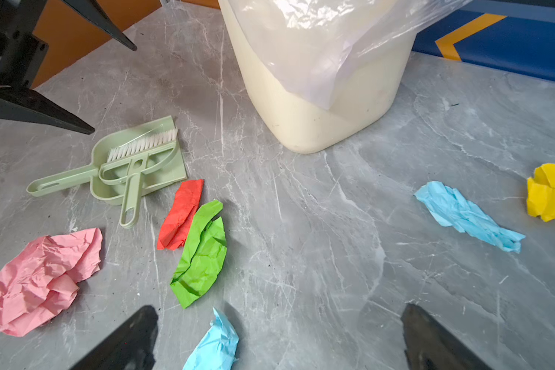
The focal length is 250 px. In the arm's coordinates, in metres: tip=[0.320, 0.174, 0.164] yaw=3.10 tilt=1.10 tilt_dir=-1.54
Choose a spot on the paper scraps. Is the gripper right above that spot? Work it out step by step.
Paper scraps: at (39, 280)
Going straight down, the gripper lands at: (301, 346)
Error right in the image: about -0.264 m
Error up in the image: about 0.056 m
Image right, in the arm's axes = (cos(yaw), sin(yaw)) = (cos(3.10), sin(3.10)) = (-0.999, 0.042)
Image up, in the arm's axes = (-sin(yaw), cos(yaw)) = (-0.042, -0.999)
Move = error right * image right + error up * image up = -0.264 * (-0.999, 0.042) + 0.056 * (-0.042, -0.999) = (0.261, -0.067) m
Goal = tip + move = (0.320, 0.174) + (0.261, -0.067) = (0.581, 0.107) m
Length of the move = sqrt(0.261^2 + (-0.067)^2) = 0.269 m
Lined up (within 0.02 m)? 0.269 >= 0.02, so no
